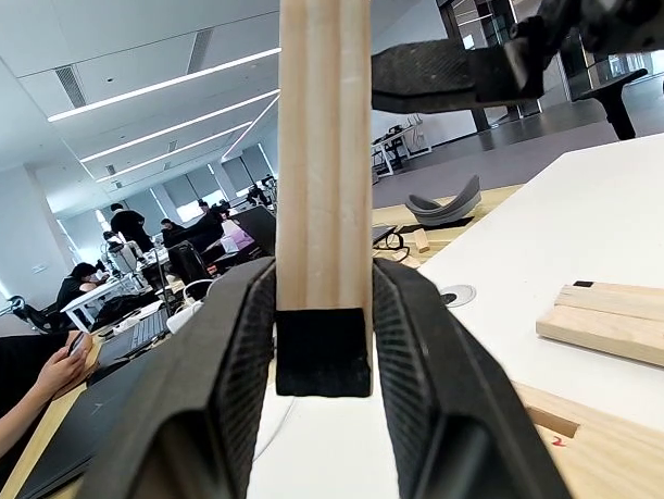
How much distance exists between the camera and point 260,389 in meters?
0.073

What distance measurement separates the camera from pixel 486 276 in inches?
19.46

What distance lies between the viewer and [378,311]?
3.31 inches

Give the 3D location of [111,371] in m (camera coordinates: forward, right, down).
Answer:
(0.824, -0.564, 0.312)

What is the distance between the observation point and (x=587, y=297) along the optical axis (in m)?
0.341

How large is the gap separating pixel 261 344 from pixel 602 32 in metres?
0.213

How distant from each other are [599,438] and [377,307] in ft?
0.757

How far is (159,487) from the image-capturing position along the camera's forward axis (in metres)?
0.049

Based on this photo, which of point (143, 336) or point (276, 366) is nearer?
point (276, 366)

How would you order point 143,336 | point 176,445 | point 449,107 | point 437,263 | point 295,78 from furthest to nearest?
1. point 143,336
2. point 437,263
3. point 449,107
4. point 295,78
5. point 176,445

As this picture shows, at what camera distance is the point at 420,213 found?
0.807m

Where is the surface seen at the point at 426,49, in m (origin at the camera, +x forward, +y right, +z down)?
(0.161, 0.045, -0.095)

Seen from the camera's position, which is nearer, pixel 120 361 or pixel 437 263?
pixel 437 263

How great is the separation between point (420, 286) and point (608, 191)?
0.678m

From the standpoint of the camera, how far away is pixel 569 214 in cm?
55.7

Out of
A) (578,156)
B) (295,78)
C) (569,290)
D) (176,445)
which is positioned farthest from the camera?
(578,156)

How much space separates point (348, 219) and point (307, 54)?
0.171ft

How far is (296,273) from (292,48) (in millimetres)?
69

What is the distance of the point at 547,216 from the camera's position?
1.930 feet

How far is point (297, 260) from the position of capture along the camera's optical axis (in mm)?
93

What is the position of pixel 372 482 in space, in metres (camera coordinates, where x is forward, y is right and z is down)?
(0.275, 0.034, 0.197)

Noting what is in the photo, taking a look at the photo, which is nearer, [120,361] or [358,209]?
[358,209]
